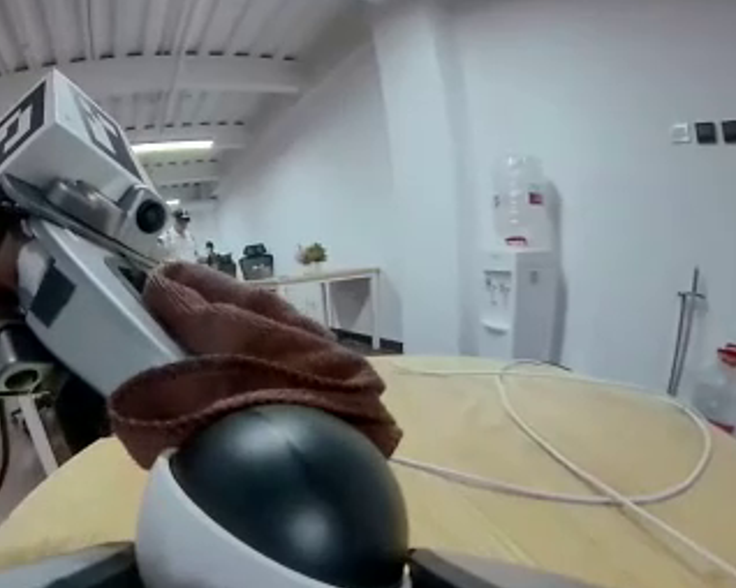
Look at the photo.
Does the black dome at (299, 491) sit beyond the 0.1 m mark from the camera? no
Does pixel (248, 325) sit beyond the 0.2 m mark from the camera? no
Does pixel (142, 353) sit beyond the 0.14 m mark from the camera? no
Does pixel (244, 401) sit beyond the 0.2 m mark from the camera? no
